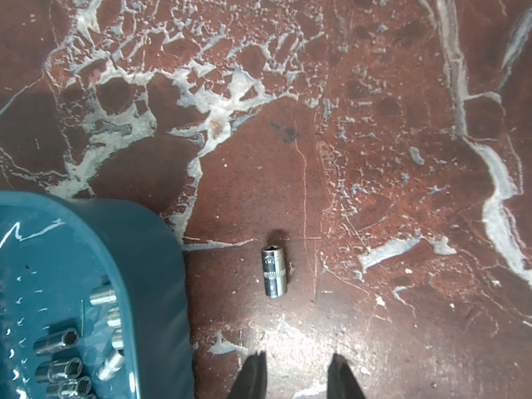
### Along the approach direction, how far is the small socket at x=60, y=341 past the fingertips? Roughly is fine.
7 centimetres

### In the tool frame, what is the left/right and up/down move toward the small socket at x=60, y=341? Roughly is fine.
Left 15 centimetres; down 8 centimetres

